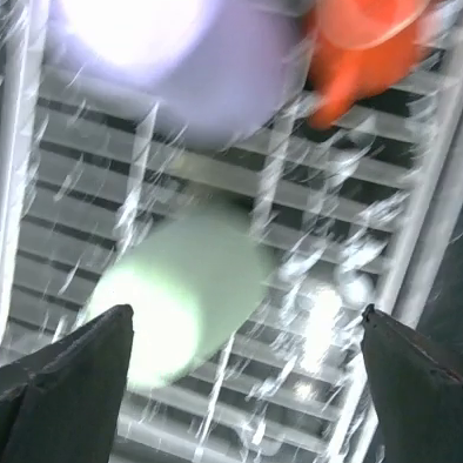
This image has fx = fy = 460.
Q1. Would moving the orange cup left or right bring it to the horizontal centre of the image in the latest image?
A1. left

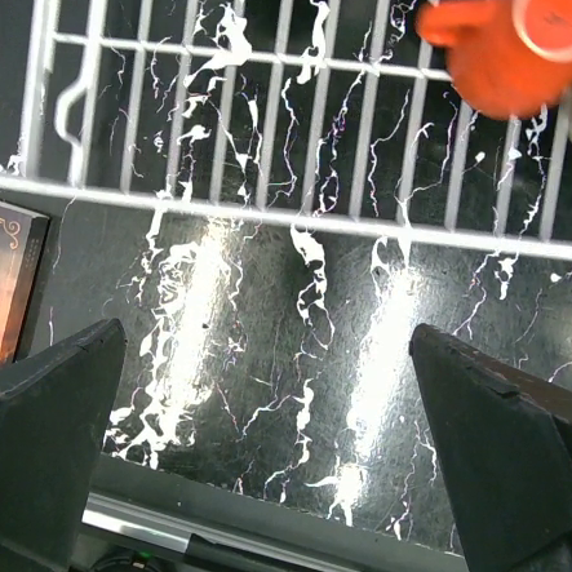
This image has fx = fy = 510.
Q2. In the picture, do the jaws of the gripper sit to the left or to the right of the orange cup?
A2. left

